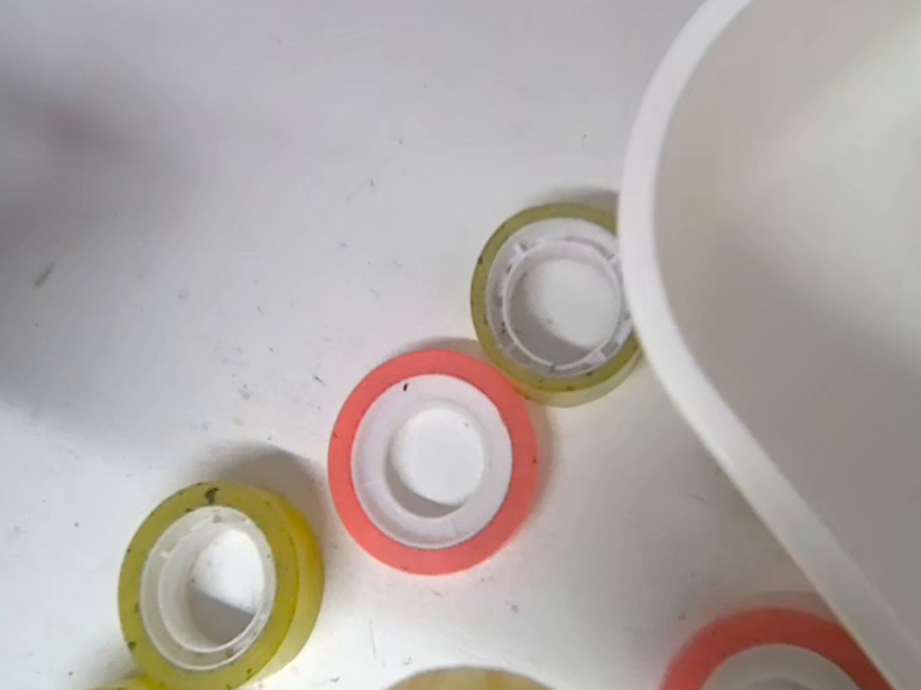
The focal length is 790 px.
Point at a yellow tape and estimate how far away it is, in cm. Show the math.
Location: (195, 661)
Opposite edges: (122, 569), (317, 612)
Span in pixels = sqrt((317 - 122)^2 + (612 - 569)^2) = 200 px
Real span: about 4.8 cm
Depth = focal length * real span / span in pixels = 790 * 4.8 / 200 = 19.0 cm
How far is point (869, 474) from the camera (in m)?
0.179
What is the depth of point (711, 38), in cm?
12.9
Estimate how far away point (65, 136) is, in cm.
22.7
